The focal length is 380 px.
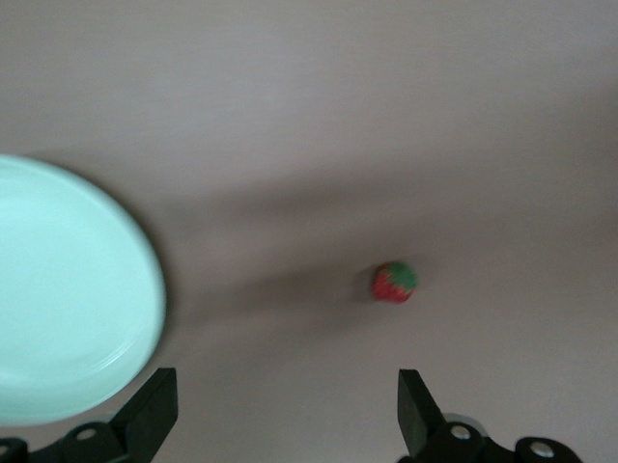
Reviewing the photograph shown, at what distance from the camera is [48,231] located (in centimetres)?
26.8

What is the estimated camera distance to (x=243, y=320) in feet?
1.012

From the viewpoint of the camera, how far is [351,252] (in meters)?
0.305

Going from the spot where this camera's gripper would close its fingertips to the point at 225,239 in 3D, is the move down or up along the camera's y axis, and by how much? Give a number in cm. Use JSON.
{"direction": "up", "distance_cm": 5.9}

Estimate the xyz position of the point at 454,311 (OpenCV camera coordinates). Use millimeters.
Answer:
(126, 67, 331)

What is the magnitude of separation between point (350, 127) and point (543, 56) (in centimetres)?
15.9

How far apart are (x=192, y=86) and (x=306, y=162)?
0.315 feet

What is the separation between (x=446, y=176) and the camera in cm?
29.9

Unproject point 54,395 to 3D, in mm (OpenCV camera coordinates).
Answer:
(-200, 125, 289)

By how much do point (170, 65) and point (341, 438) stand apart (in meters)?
0.346

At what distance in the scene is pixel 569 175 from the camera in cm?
31.1

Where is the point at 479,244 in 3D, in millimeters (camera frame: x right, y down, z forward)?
(142, 8, 317)

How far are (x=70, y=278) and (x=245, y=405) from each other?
17.8cm

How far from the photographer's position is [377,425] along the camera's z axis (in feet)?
1.154

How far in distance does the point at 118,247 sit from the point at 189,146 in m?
0.091

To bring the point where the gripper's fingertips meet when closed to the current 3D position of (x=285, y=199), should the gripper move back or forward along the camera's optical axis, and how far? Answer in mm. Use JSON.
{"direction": "forward", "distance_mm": 124}

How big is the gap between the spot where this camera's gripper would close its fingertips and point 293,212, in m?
0.150

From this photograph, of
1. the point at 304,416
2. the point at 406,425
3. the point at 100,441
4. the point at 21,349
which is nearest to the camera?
the point at 100,441

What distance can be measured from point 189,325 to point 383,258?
168 millimetres

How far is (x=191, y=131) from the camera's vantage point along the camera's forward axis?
0.267 meters

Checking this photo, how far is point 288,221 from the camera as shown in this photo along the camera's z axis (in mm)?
292

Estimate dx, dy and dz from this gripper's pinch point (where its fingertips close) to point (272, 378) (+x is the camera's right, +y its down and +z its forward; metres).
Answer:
(-0.024, 0.062, 0.161)

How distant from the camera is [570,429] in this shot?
0.382 m

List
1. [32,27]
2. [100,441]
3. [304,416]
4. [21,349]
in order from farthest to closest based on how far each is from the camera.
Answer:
[304,416]
[21,349]
[32,27]
[100,441]

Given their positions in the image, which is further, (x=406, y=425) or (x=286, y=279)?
(x=286, y=279)

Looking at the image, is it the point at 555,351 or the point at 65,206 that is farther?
the point at 555,351

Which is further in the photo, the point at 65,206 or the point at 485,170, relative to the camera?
the point at 485,170
